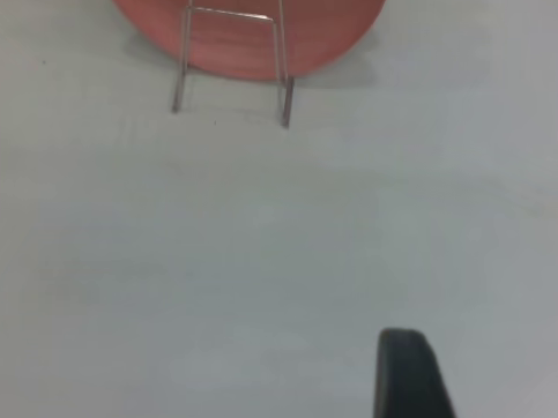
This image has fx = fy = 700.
**Question:** please estimate depth for pixel <128, 298>
Answer in mm.
**Answer:** 461

**Question:** Checking: how far is pixel <86, 350> from my camera right now, in mm?
**Answer:** 442

**Question:** Where along the depth axis is pixel <521, 147>, counting from the camera, in mm?
**Answer:** 542

**Question:** Give me the range from the camera to pixel <344, 397>. Answer in mm.
**Answer:** 436

**Question:** I need to know which is nearer the camera, pixel <188, 352> or pixel <328, 106>.
**Answer:** pixel <188, 352>

**Question:** Please determine how far apart pixel <188, 352> and pixel <86, 350> are. Answer in mm.
**Answer:** 65

